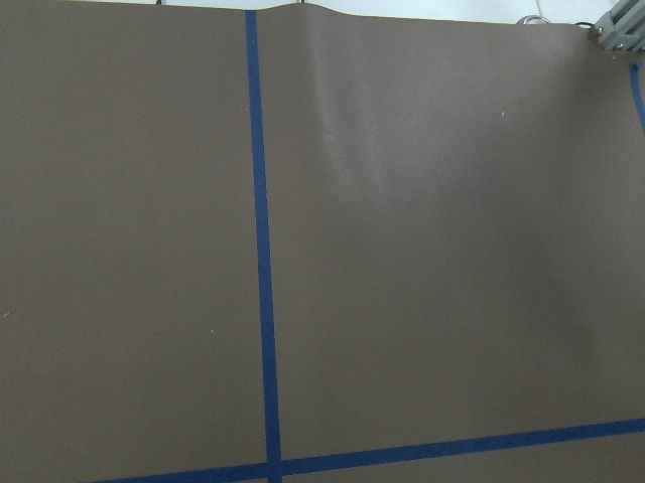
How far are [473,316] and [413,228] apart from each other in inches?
3.46

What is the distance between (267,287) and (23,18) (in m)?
0.32

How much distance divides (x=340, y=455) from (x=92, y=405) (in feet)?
0.58

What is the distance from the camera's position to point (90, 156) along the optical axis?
0.38 m

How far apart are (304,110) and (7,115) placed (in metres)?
0.24

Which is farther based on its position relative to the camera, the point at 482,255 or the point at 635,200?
the point at 635,200

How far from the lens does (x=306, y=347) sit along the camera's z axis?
0.36 meters

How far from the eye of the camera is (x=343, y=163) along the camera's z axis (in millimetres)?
411

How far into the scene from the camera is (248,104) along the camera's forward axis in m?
0.41

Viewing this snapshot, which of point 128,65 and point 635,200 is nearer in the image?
point 128,65

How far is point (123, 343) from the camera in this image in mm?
338

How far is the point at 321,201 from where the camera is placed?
1.302ft

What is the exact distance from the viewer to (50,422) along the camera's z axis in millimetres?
316

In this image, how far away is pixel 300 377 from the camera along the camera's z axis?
0.35 m

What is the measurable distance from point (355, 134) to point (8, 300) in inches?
11.94

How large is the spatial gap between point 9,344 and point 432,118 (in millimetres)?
391

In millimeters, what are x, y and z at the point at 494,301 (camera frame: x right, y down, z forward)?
(145, 49, 395)

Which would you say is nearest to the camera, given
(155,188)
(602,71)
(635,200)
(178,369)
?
(178,369)

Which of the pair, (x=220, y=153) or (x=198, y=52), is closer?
(x=220, y=153)

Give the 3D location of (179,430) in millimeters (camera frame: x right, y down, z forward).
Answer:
(-100, 131, 328)

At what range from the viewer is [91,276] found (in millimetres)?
349

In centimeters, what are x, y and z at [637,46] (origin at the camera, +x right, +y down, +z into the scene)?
(33.6, -21.1, 49.6)

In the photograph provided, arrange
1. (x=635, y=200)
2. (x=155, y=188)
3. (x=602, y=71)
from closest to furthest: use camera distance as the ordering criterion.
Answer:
(x=155, y=188), (x=635, y=200), (x=602, y=71)
